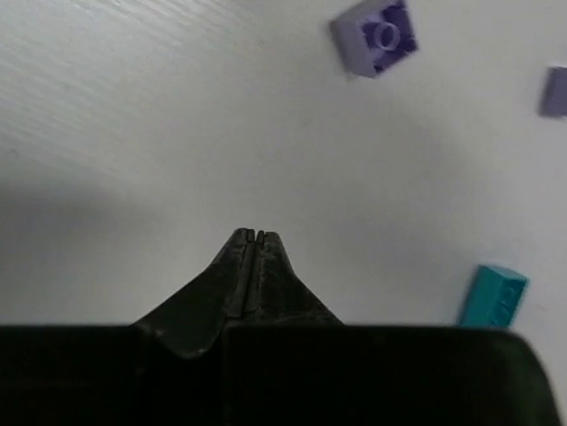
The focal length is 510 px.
Operator: What depth does the camera see the spot at 205,159 at?
1: 472 mm
2: 136 mm
3: 254 mm
Robot: 3
Operator: What depth does the camera see the spot at 528,146 at?
1: 366 mm
2: 249 mm
3: 794 mm
4: 539 mm
Robot: 1
Operator: What depth does the camera see the spot at 492,84 at?
1: 328 mm
2: 175 mm
3: 93 mm
Robot: 1
Operator: What depth does the camera see the spot at 467,231 at?
1: 367 mm
2: 740 mm
3: 1494 mm
Robot: 1
Operator: What depth does the camera see the spot at 52,144 at?
1: 515 mm
2: 791 mm
3: 335 mm
4: 218 mm
Robot: 4
Operator: What depth does the camera see the spot at 527,102 at?
1: 226 mm
2: 95 mm
3: 146 mm
4: 350 mm
Robot: 4
Operator: Need depth of the spot at 457,233 from the camera.
1: 186 mm
2: 96 mm
3: 362 mm
Robot: 3
